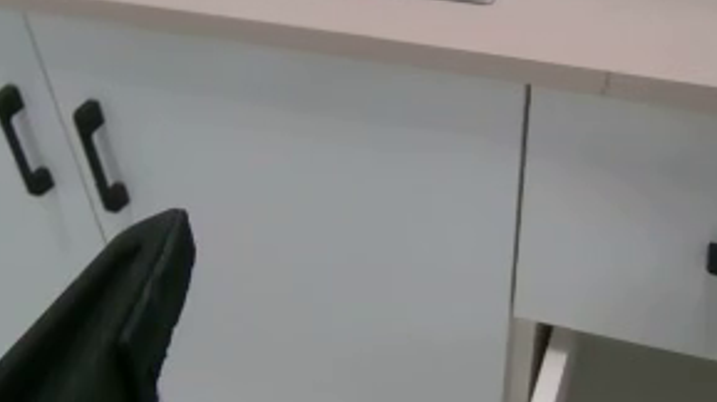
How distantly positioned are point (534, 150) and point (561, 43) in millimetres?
75

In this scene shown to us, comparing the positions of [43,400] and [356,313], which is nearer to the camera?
[43,400]

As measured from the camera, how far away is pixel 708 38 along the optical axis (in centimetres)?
51.1

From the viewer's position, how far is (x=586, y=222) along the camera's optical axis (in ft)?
1.86

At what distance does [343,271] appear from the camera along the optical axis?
683 mm

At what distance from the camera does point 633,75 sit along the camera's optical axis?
47.7 centimetres

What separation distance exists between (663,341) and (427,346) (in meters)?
0.20

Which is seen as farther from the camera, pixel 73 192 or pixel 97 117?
pixel 73 192

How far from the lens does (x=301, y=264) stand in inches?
27.48

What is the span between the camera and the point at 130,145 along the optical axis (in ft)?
2.27

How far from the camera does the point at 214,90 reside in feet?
2.05

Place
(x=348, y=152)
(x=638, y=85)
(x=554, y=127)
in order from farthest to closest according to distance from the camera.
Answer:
1. (x=348, y=152)
2. (x=554, y=127)
3. (x=638, y=85)

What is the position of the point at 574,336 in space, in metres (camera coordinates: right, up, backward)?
(0.185, -0.116, -0.667)

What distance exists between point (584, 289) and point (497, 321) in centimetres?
8.4

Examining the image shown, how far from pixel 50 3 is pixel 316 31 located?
8.02 inches

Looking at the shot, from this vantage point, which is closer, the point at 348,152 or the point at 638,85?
the point at 638,85

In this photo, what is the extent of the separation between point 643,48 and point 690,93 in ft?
0.16

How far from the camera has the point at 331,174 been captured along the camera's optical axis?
0.63m

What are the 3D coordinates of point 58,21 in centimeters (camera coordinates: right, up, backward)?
(-21.9, 13.0, -64.3)

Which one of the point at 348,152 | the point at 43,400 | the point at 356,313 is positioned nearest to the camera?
the point at 43,400

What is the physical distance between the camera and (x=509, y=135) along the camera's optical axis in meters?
0.55

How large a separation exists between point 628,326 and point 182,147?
381 mm

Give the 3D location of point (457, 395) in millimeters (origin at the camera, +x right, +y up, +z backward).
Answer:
(92, -180, -722)
